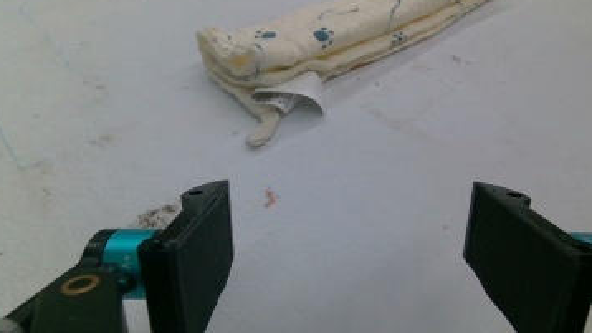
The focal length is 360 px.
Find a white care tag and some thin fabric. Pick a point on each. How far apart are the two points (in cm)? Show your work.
White care tag: at (283, 95), depth ~ 22.1 cm
Thin fabric: at (334, 35), depth ~ 23.3 cm
Difference in the image plane ~ 5.3 cm
Depth difference = 23.3 - 22.1 = 1.2 cm
Distance = sqrt(difference in the image plane**2 + depth difference**2) = sqrt(5.3**2 + 1.2**2) = 5.4 cm
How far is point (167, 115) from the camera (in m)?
0.224
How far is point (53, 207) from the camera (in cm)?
17.6
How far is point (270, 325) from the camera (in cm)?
14.3
